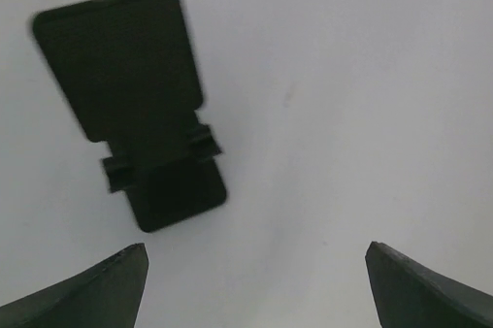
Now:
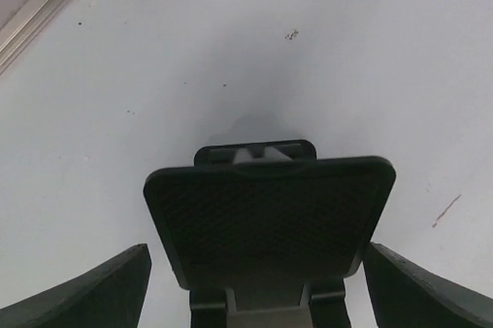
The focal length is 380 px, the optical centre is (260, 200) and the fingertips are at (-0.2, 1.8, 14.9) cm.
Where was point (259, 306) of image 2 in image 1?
[154, 156]
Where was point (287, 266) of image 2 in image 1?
[151, 99]
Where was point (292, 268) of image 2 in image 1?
[155, 101]
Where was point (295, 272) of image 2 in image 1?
[162, 108]
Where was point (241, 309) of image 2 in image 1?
[142, 163]
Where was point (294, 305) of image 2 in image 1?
[180, 153]
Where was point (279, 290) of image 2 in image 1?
[162, 135]
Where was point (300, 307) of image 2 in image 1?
[185, 154]
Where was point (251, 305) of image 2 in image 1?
[148, 155]
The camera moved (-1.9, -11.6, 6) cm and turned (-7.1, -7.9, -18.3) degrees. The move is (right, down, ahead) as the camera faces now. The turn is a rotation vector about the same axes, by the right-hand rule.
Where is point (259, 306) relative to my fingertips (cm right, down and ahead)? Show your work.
Match in image 1: (154, 156)
Lens distortion: small
Corrected for the turn = (154, 156) rotated by (7.1, 7.9, 18.3) degrees = (232, 87)
Disparity in y = 87 - 306 = -219 px
Pixels from centre = 87 - 200 = -113 px
Depth = (focal length · move down - pixels from centre · move ahead) / disparity = (380 · (-11.6) - (-113) · 6) / (-219) = (-4408 - (-678)) / (-219) = -3730 / (-219) = 17.0 cm
Right of the camera = (x - centre x) · depth / focal length = (259 - 260) · 17.0 / 380 = 0.0 cm
Down from the camera = (y - centre y) · depth / focal length = (306 - 200) · 17.0 / 380 = 4.7 cm
From the fingertips = (right, down, depth) - fingertips = (0.0, 4.7, 17.0) - (-0.2, 1.8, 14.9) = (0.2, 2.9, 2.1) cm
Between the fingers? no
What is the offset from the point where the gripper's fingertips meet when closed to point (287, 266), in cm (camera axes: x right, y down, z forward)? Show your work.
Match in image 1: (151, 99)
Lens distortion: small
Corrected for the turn = (151, 99) rotated by (7.1, 7.9, 18.3) degrees = (247, 28)
Disparity in y = 28 - 266 = -238 px
Pixels from centre = 28 - 200 = -172 px
Depth = (focal length · move down - pixels from centre · move ahead) / disparity = (380 · (-11.6) - (-172) · 6) / (-238) = (-4408 - (-1032)) / (-238) = -3376 / (-238) = 14.2 cm
Right of the camera = (x - centre x) · depth / focal length = (287 - 260) · 14.2 / 380 = 1.0 cm
Down from the camera = (y - centre y) · depth / focal length = (266 - 200) · 14.2 / 380 = 2.5 cm
From the fingertips = (right, down, depth) - fingertips = (1.0, 2.5, 14.2) - (-0.2, 1.8, 14.9) = (1.2, 0.7, -0.7) cm
Between the fingers? yes
